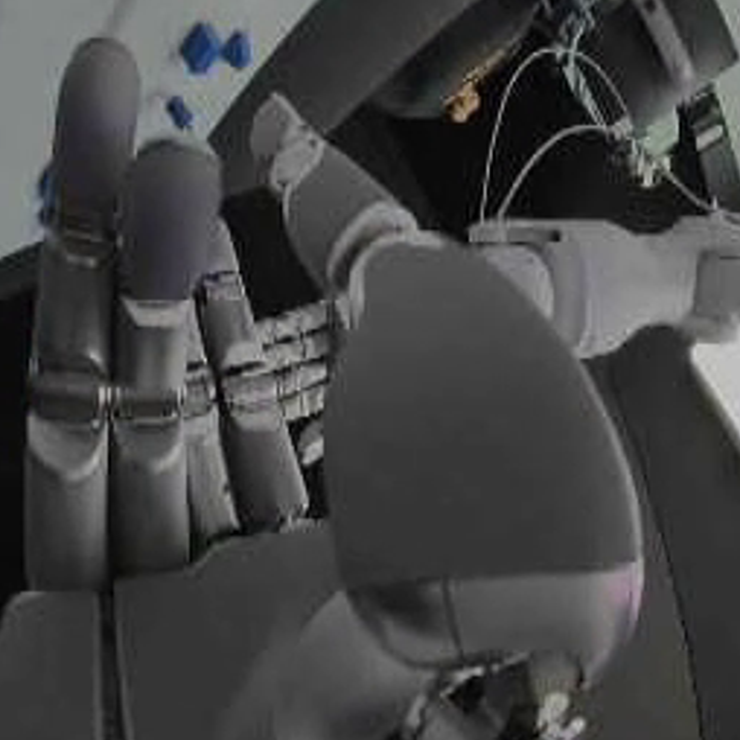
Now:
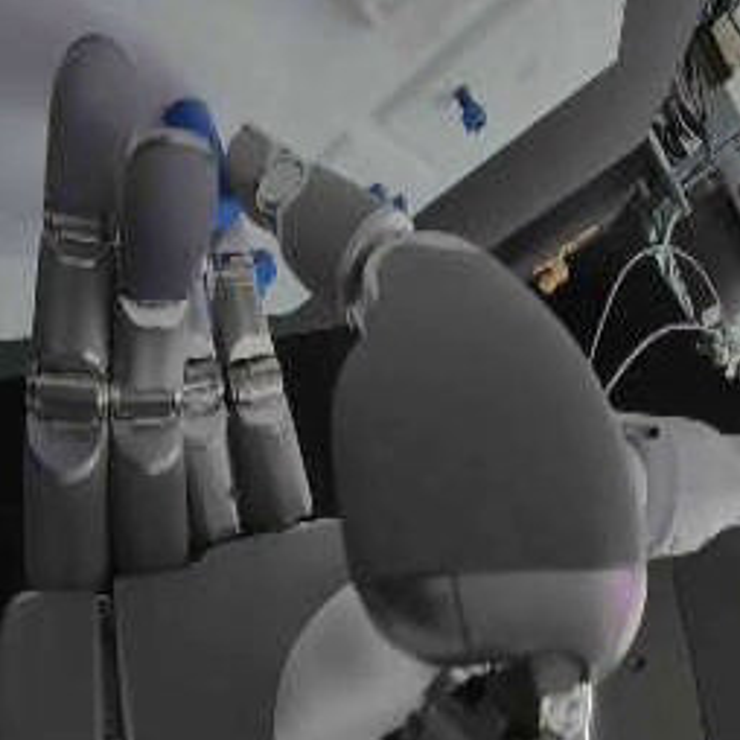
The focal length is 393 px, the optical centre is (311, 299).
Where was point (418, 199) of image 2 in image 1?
[262, 40]
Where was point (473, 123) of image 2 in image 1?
out of view
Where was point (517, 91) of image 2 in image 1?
out of view
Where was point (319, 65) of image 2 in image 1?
out of view
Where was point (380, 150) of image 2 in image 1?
out of view
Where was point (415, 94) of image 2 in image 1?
out of view
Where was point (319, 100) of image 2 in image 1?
out of view
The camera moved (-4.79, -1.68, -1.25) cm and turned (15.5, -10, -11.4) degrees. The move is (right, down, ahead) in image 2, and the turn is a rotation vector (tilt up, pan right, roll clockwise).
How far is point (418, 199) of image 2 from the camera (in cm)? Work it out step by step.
Same point in image 1: (262, 40)
Lens distortion: too large to triangulate
Estimated depth ≈ 32.3 cm
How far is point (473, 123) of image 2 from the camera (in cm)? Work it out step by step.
Same point in image 1: out of view, so can't triangulate
Estimated depth ≈ 18.5 cm
